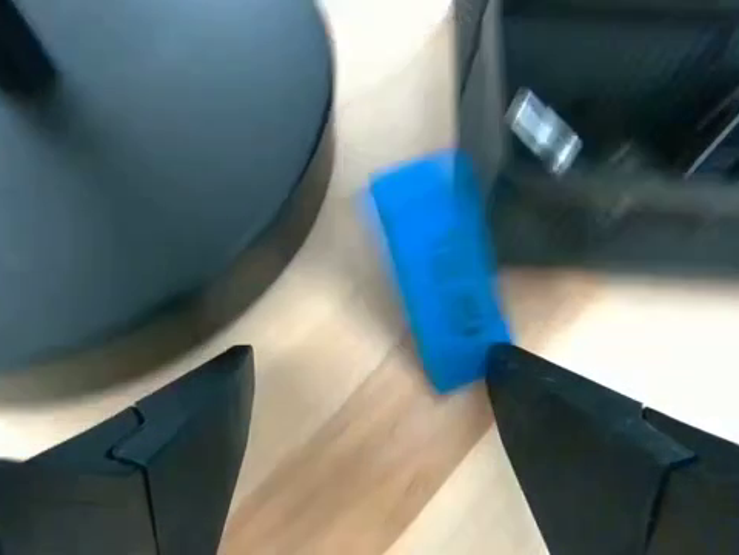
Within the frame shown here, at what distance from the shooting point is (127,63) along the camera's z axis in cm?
11.1

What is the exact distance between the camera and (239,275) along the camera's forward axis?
98 millimetres

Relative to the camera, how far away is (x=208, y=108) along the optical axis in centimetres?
10.7

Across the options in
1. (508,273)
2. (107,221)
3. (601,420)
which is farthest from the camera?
(508,273)

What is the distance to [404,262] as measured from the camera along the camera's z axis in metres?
0.104

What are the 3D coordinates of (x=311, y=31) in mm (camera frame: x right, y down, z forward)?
(-14, -59, 119)

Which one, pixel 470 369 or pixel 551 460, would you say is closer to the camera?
pixel 551 460

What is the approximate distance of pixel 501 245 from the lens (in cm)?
11.4

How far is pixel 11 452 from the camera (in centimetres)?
9.9

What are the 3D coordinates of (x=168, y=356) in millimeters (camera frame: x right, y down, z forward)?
(-44, 17, 105)

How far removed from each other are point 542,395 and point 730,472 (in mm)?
29

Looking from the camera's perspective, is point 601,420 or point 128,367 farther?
point 128,367

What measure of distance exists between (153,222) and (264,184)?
0.023 m

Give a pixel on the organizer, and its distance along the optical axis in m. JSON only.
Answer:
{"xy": [633, 139], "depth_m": 0.123}

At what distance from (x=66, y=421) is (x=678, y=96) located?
0.511 ft

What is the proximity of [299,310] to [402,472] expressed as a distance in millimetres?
42

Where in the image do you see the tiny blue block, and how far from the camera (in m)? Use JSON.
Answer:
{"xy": [439, 290], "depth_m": 0.105}

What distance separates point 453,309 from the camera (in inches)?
4.16

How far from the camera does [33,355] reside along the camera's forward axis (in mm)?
81
